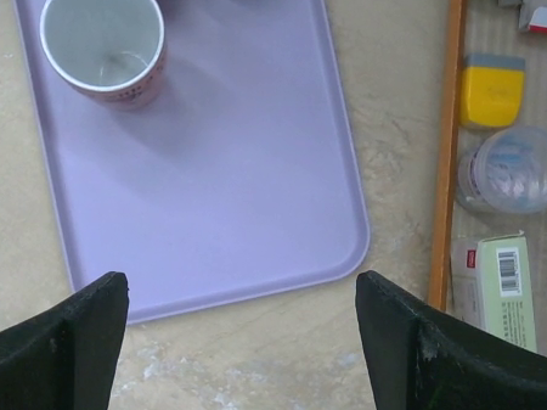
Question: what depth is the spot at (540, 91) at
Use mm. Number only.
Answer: 397

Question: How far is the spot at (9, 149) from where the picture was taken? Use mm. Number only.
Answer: 337

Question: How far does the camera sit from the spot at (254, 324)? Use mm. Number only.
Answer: 357

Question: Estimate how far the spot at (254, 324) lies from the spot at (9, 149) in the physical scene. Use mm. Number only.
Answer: 222

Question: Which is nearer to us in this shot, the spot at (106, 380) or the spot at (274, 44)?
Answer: spot at (106, 380)

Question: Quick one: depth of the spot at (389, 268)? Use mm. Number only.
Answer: 374

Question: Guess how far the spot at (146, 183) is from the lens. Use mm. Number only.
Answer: 349

